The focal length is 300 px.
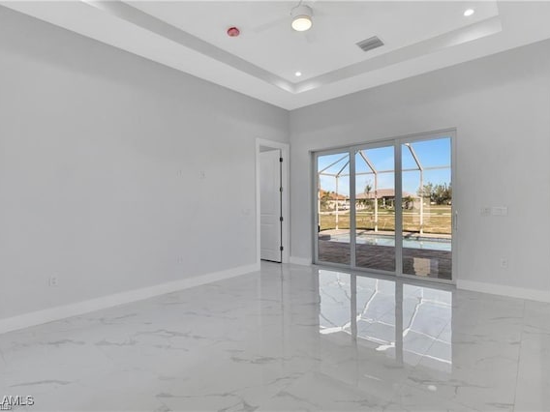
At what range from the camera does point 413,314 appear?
3339mm

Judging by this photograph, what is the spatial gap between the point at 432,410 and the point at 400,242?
3.41 m

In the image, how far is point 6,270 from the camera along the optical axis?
2987mm

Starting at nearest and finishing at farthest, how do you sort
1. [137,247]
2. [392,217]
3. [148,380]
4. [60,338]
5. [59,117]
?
1. [148,380]
2. [60,338]
3. [59,117]
4. [137,247]
5. [392,217]

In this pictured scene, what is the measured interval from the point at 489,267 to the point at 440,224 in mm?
828

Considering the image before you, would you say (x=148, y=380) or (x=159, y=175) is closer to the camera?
(x=148, y=380)

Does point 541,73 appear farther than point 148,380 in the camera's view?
Yes

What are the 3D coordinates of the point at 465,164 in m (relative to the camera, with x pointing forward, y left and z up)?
(4.27, -2.67, 0.58)

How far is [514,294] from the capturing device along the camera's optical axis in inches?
153

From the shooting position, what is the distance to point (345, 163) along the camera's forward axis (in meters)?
5.66

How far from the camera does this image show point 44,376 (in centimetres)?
219

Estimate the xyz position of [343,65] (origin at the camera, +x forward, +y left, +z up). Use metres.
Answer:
(4.59, -1.03, 2.12)

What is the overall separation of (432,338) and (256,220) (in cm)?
350

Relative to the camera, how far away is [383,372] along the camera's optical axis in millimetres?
2204

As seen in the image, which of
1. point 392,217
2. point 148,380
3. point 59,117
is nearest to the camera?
point 148,380

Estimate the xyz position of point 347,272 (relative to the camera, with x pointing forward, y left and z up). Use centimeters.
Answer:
(539, -128, -118)

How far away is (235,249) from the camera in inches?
206

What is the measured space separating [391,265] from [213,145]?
355 centimetres

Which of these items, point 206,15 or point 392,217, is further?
point 392,217

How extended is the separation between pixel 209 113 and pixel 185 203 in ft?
4.91

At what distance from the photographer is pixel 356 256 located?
5538 mm

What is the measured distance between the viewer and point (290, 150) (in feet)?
20.7

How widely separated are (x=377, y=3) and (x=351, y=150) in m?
2.64
